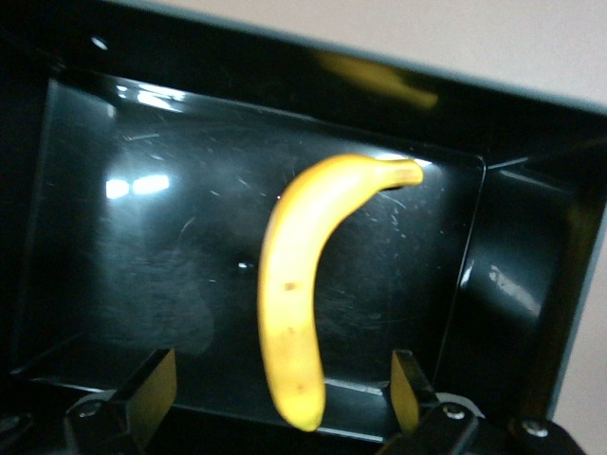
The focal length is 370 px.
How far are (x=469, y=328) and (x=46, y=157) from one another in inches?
12.03

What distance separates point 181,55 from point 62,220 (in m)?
0.145

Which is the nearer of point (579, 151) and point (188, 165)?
point (579, 151)

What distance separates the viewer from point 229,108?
0.247m

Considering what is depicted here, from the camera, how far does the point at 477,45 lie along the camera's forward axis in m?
0.249

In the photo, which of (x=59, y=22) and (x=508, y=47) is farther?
(x=508, y=47)

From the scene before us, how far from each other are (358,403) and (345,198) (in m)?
0.153

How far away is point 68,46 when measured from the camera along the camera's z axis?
0.208 meters

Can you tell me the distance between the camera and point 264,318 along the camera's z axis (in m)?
0.219

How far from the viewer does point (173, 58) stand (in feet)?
0.645

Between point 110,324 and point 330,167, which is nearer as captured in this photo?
point 330,167

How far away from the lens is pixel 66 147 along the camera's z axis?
9.66 inches

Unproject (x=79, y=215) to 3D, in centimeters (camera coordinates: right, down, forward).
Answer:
(-15.6, -1.1, 25.0)

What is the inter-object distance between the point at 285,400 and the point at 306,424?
24 millimetres

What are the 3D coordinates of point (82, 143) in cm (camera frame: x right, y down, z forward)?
(-15.1, -5.9, 24.6)

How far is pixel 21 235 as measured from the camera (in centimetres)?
24.2

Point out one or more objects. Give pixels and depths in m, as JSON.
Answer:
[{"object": "box wall", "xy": [531, 313], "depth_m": 0.196}, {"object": "banana", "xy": [294, 303], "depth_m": 0.218}]

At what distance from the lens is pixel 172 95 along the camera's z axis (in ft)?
0.804
